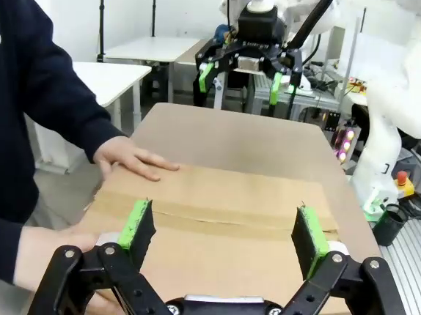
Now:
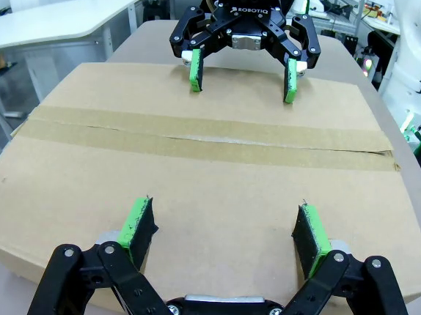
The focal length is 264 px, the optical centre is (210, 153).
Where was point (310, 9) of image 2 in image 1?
[298, 87]
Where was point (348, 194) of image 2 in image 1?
hidden
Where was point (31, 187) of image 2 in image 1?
hidden
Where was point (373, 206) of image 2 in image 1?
hidden
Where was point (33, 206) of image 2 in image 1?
hidden
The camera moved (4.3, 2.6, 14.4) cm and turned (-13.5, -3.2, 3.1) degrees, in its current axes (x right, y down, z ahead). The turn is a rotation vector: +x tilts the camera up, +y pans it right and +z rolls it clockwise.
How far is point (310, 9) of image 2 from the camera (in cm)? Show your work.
Same point in image 1: (298, 87)
Lens distortion: too large to triangulate
Estimated depth: about 160.5 cm
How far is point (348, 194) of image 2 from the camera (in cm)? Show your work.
Same point in image 1: hidden, so can't triangulate
Estimated depth: about 17.4 cm
